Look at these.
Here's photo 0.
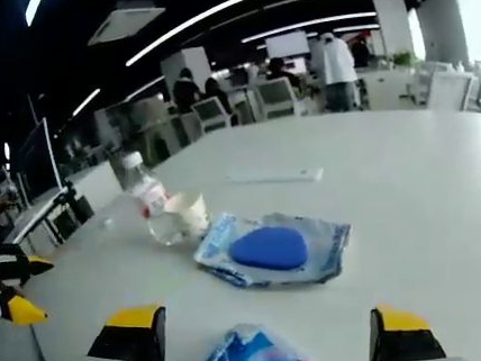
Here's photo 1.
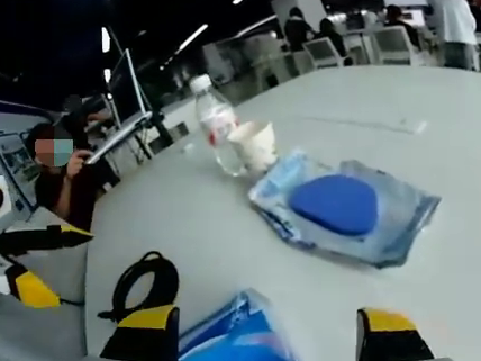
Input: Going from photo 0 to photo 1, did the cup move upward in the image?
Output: yes
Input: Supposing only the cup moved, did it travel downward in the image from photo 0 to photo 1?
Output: no
